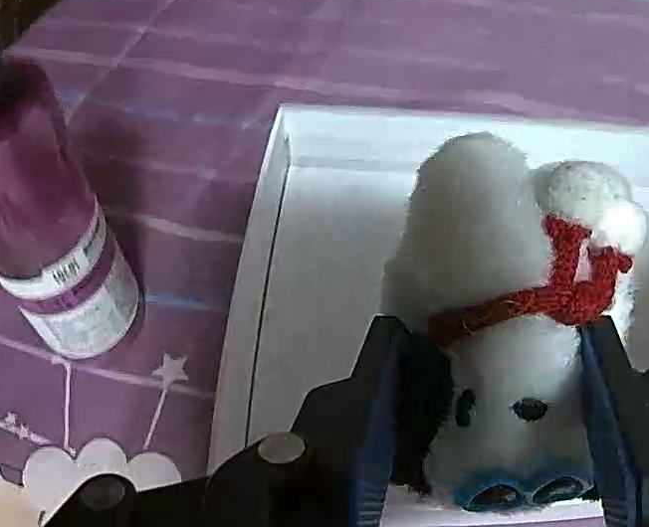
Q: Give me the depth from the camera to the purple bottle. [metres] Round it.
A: About 0.20m.
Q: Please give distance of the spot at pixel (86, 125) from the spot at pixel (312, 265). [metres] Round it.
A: About 0.19m.
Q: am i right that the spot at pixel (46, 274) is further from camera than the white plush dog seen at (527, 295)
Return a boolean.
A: True
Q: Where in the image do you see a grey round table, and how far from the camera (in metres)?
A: Can't see any grey round table.
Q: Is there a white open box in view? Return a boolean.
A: True
